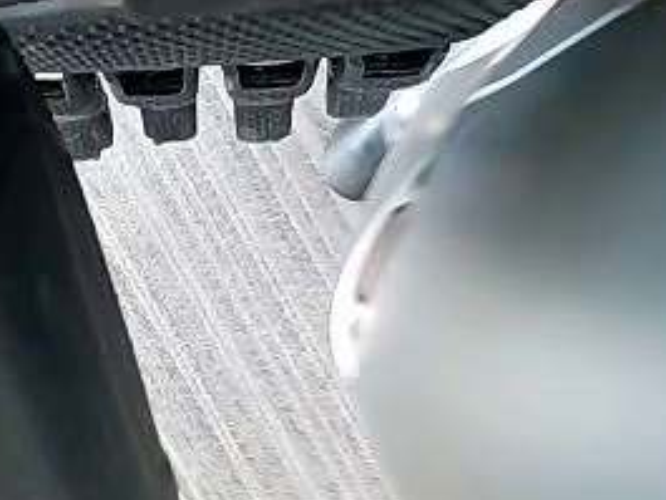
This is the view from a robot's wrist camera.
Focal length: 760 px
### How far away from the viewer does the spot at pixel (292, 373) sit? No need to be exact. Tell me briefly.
The spot at pixel (292, 373) is at a depth of 673 mm.

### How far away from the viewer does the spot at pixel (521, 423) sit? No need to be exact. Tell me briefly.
The spot at pixel (521, 423) is at a depth of 61 mm.

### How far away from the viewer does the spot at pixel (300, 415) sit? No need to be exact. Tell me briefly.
The spot at pixel (300, 415) is at a depth of 678 mm.

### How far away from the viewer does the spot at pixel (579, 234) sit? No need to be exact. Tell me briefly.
The spot at pixel (579, 234) is at a depth of 84 mm.

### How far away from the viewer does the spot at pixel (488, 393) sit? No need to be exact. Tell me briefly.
The spot at pixel (488, 393) is at a depth of 65 mm.

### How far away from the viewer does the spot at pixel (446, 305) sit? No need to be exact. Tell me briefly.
The spot at pixel (446, 305) is at a depth of 77 mm.

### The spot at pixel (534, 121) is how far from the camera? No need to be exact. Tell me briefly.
Seen from the camera, the spot at pixel (534, 121) lies at a depth of 91 mm.

